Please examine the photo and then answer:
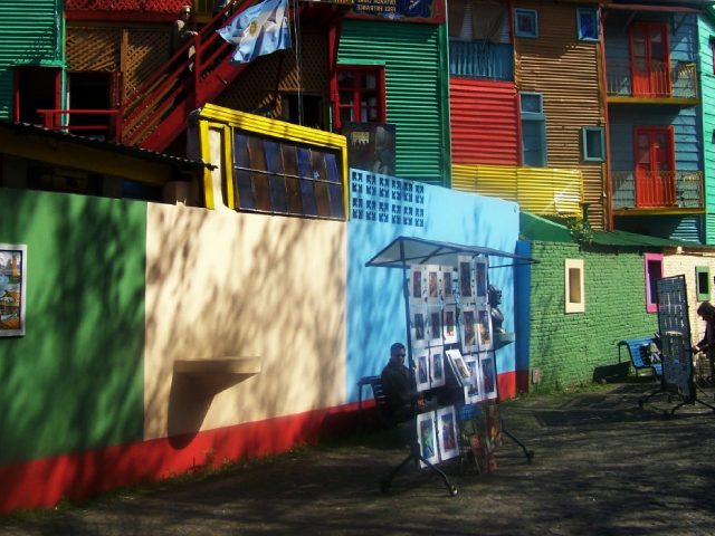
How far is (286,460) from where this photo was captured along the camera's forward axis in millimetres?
9725

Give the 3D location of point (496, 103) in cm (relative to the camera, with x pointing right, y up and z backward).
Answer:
(356, 422, -2195)

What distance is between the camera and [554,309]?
16.3 m

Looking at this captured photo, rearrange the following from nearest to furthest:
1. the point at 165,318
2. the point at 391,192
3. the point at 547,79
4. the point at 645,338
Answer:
the point at 165,318, the point at 391,192, the point at 645,338, the point at 547,79

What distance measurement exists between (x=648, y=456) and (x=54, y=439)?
6.49 metres

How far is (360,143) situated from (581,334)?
230 inches

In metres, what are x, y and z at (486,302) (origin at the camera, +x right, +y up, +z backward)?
(1.45, -0.38, -9.64)

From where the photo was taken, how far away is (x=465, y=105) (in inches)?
847

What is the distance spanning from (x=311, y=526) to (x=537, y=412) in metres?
7.22

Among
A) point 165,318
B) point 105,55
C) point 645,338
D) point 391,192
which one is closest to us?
point 165,318

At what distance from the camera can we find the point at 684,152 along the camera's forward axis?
26.4m

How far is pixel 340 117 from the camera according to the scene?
17.4 m

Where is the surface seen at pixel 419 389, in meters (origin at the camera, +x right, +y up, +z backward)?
(0.61, -1.20, -8.47)

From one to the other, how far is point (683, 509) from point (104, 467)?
520 centimetres

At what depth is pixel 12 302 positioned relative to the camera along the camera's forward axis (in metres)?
7.07

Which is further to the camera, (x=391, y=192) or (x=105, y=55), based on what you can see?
(x=105, y=55)

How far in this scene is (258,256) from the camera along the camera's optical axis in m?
9.83

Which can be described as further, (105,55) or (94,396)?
(105,55)

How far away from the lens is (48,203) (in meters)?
7.43

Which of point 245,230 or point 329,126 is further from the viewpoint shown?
point 329,126

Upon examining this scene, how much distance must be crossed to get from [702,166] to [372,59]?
1325 centimetres

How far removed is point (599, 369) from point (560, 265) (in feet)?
9.01

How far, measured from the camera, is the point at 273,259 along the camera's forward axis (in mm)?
10027
